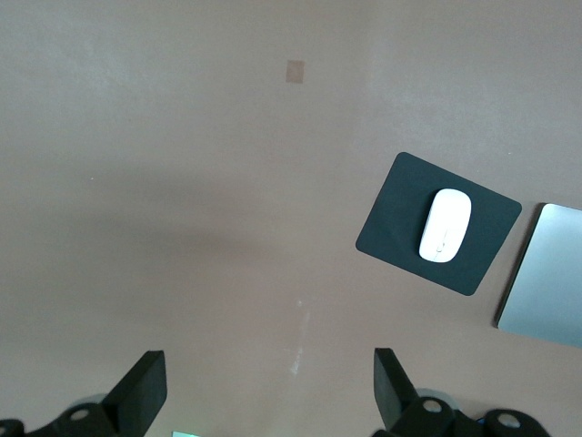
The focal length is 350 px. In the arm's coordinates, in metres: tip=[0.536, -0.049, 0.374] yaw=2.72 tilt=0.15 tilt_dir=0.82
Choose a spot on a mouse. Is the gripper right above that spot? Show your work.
Mouse: pixel (447, 222)
Spot straight below the gripper: (299, 205)
Error right in the picture ≈ 0.216 m
Error up in the picture ≈ -0.023 m
Picture right, in the arm's axes = (cos(yaw), sin(yaw)) = (cos(2.72), sin(2.72)) = (-0.912, 0.409)
Picture up, in the arm's axes = (-sin(yaw), cos(yaw)) = (-0.409, -0.912)
Move = error right * picture right + error up * picture up = 0.216 * (-0.912, 0.409) + (-0.023) * (-0.409, -0.912) = (-0.188, 0.109) m
Goal = tip + move = (0.536, -0.049) + (-0.188, 0.109) = (0.348, 0.060) m
Length of the move = sqrt((-0.188)^2 + 0.109^2) = 0.217 m
Lined up (within 0.02 m)? 0.217 >= 0.02, so no
